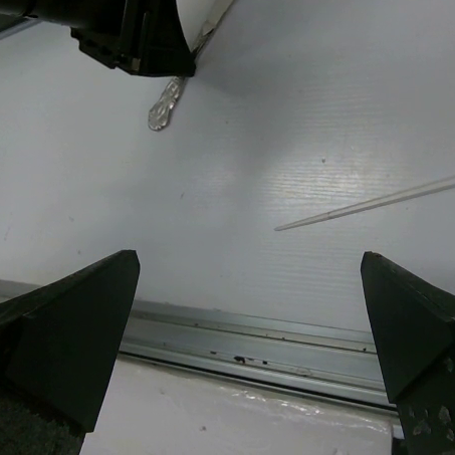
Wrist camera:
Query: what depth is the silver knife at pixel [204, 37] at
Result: About 375 mm
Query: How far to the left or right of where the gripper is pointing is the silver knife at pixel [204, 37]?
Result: Left: 52 mm
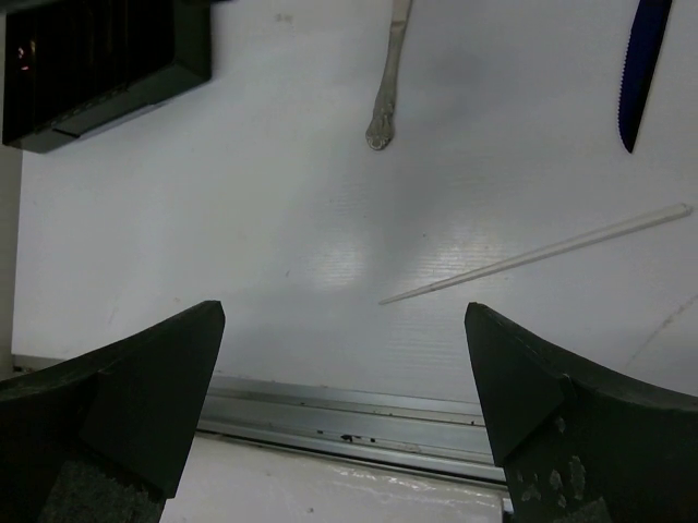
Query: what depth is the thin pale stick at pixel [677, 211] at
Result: About 280 mm
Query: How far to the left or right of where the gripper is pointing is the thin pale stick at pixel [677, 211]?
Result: Right: 216 mm
